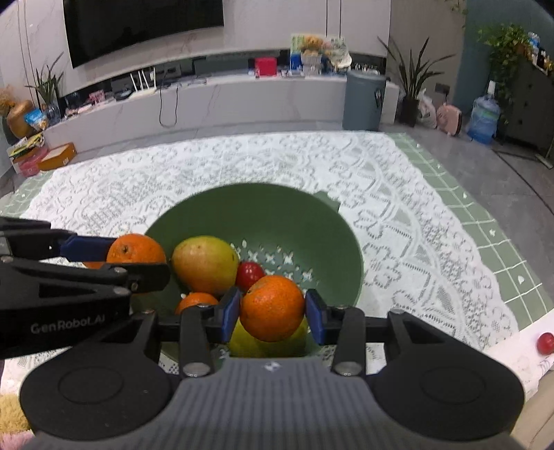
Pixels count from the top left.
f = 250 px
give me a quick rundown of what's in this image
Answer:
A black gripper holds an orange fruit over a green bowl of mixed fruit on a patterned tablecloth, with a room and cluttered counter behind.
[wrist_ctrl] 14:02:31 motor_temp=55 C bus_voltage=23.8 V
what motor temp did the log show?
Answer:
The log shows a motor temp of 55 C.
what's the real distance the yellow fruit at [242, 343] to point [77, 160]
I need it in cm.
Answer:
It's about 207.3 centimeters.
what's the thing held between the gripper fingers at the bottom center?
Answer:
An orange, round fruit
